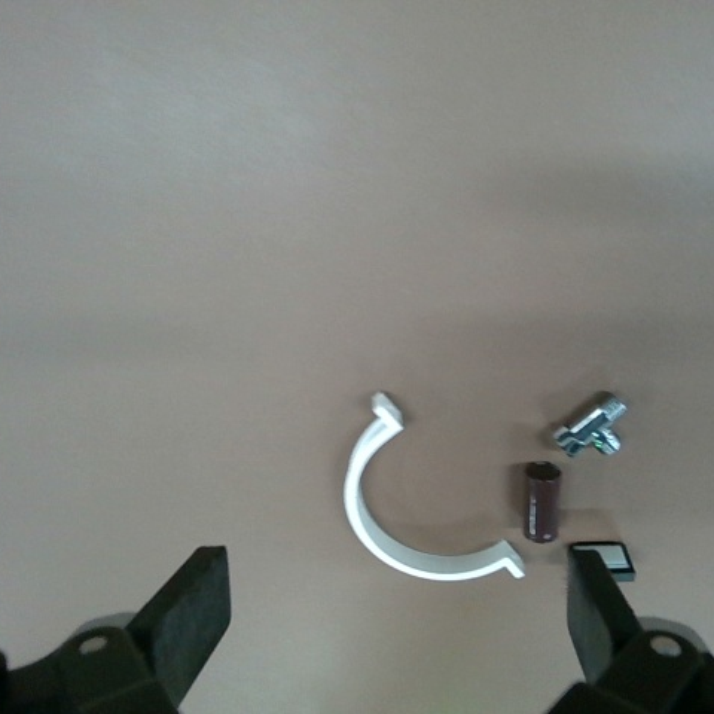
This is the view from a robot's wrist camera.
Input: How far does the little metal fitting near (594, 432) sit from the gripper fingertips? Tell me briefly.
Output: It measures 31.3 centimetres.
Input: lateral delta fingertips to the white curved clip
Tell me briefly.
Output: 6.6 centimetres to the right to line up with the white curved clip.
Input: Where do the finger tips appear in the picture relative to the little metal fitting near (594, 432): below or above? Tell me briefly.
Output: In the picture, the finger tips are below the little metal fitting near (594, 432).
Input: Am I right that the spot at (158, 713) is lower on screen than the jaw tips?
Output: Yes.
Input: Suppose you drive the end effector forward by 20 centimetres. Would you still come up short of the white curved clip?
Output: Yes.
